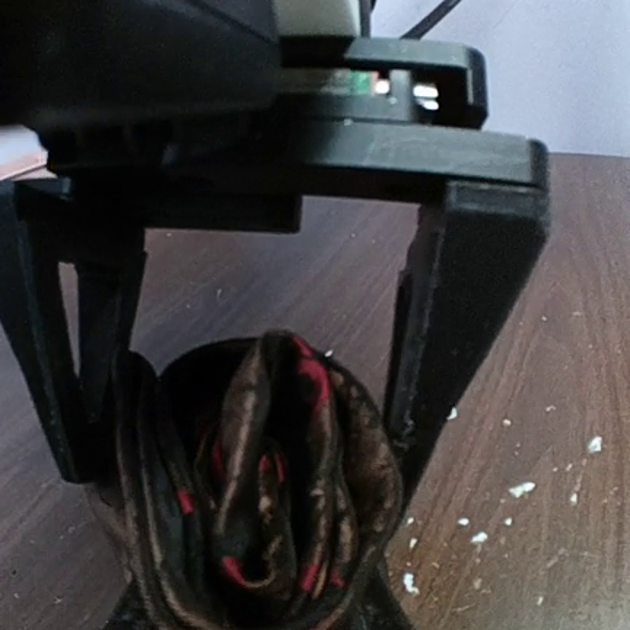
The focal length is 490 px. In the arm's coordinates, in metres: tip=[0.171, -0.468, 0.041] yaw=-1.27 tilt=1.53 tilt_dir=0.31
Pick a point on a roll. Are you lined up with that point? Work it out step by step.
Roll: pixel (269, 511)
Spot straight below the gripper: (257, 556)
Offset right in the image ≈ 0.008 m
Offset up in the image ≈ -0.009 m, ignoring height (the point only appears above the landing spot because of the viewpoint)
Image right, in the arm's axes = (cos(yaw), sin(yaw)) = (cos(-1.27), sin(-1.27)) = (0.296, -0.955)
Image up, in the arm's axes = (-sin(yaw), cos(yaw)) = (0.955, 0.296)
Move = offset right × image right + offset up × image up = 0.008 × (0.296, -0.955) + (-0.009) × (0.955, 0.296) = (-0.006, -0.010) m
Goal = tip + move = (0.171, -0.468) + (-0.006, -0.010) = (0.165, -0.478) m
Distance to move = √((-0.006)² + (-0.010)²) = 0.012 m
Lined up (within 0.02 m)? 0.012 < 0.02, so yes
